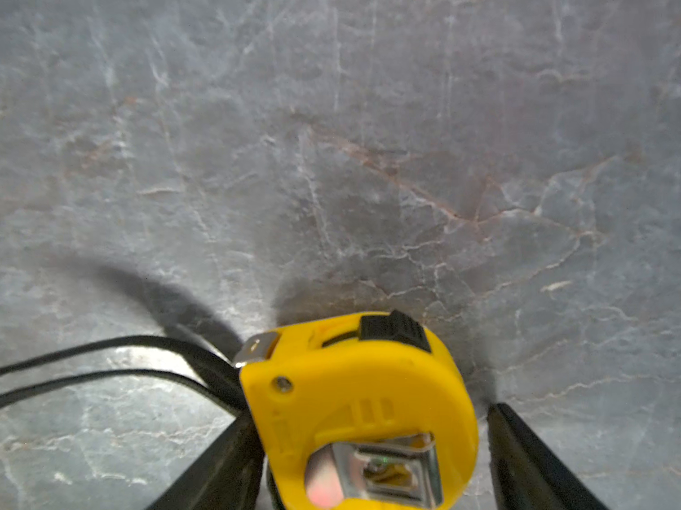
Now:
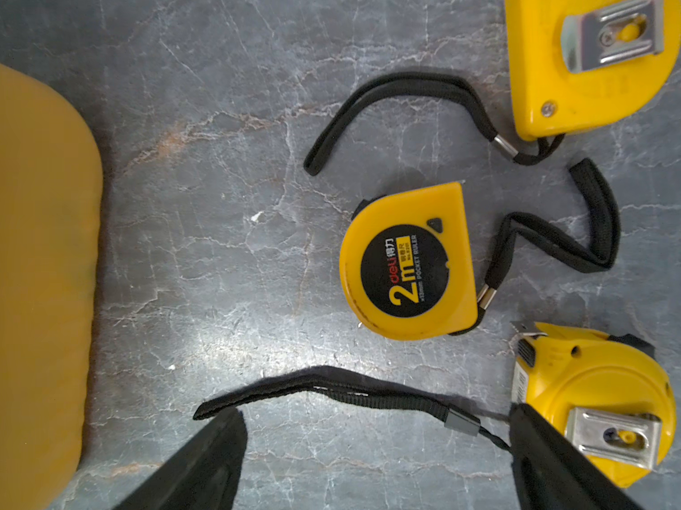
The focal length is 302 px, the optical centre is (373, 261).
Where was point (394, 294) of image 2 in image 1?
out of view
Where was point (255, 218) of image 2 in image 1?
out of view
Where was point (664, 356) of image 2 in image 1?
out of view
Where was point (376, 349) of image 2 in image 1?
out of view
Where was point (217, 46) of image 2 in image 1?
out of view
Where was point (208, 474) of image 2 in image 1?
on the gripper
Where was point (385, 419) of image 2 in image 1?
out of view
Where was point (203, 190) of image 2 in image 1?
out of view
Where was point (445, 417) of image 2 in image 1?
out of view
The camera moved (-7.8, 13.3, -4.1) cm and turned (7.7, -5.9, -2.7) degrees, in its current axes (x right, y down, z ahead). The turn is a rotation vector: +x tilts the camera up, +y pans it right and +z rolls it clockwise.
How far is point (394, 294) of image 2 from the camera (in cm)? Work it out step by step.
In image 1: out of view, so can't triangulate
Depth by eye ≈ 12.4 cm
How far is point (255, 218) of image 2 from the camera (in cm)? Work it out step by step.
In image 1: out of view, so can't triangulate
Depth by eye ≈ 15.3 cm
